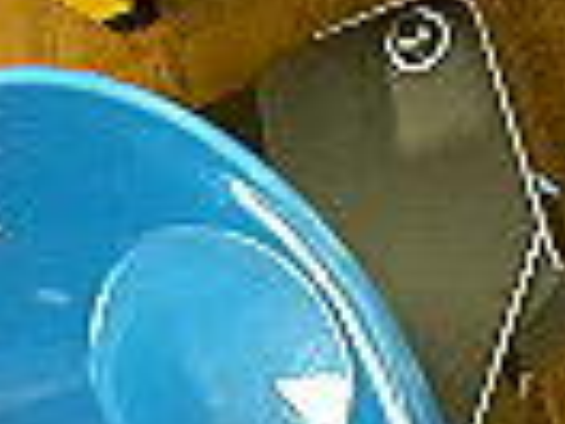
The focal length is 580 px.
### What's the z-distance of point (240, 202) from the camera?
0.161m

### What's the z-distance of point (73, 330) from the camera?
0.197m

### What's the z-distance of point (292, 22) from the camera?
0.889m

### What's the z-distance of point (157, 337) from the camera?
0.191m

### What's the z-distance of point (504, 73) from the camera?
0.488m

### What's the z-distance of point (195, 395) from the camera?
0.186m

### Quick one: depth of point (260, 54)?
0.915m

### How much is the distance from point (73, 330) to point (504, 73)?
0.420m

